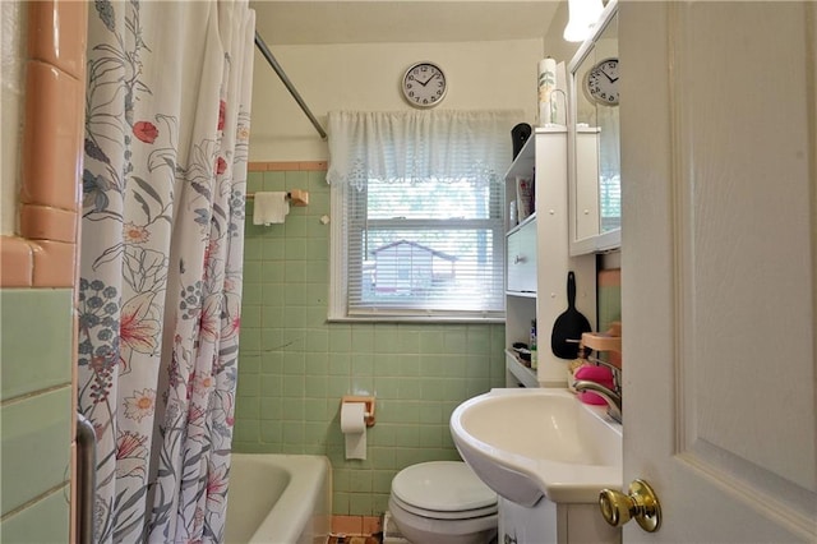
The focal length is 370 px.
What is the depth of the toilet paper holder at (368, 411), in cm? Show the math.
Edges: (341, 402), (375, 402)
Real size ≈ 16.3 cm
Size in pixels = 375 - 341 = 34 px
Distance from the camera = focal length · real size / size in pixels = 370 · 16.3 / 34 = 177.4 cm
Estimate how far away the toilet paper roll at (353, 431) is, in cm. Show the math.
Edges: (353, 402), (353, 459)
Real size ≈ 27.1 cm
Size in pixels = 459 - 402 = 57 px
Distance from the camera = focal length · real size / size in pixels = 370 · 27.1 / 57 = 175.9 cm
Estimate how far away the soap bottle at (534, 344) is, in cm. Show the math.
Edges: (533, 318), (534, 370)
Real size ≈ 18.7 cm
Size in pixels = √((534 - 533)² + (370 - 318)²) = 52 px
Distance from the camera = focal length · real size / size in pixels = 370 · 18.7 / 52 = 133.1 cm
